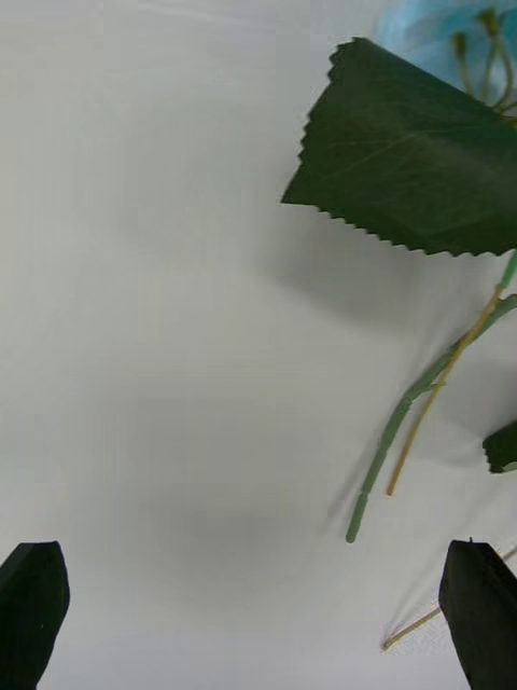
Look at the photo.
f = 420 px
| the surface at (250, 621) z distance from camera | 280 millimeters. |
| nearer item, the surface at (363, 313) vs the surface at (449, 174) | The surface at (449, 174). |
| distance from camera to the surface at (275, 653) | 294 millimeters. |
| camera range to the surface at (270, 120) | 186 millimeters. |
| more distant of the surface at (107, 97) / the surface at (59, 490) | The surface at (59, 490). |
| range the surface at (250, 621) to the surface at (270, 120) | 301 millimeters. |
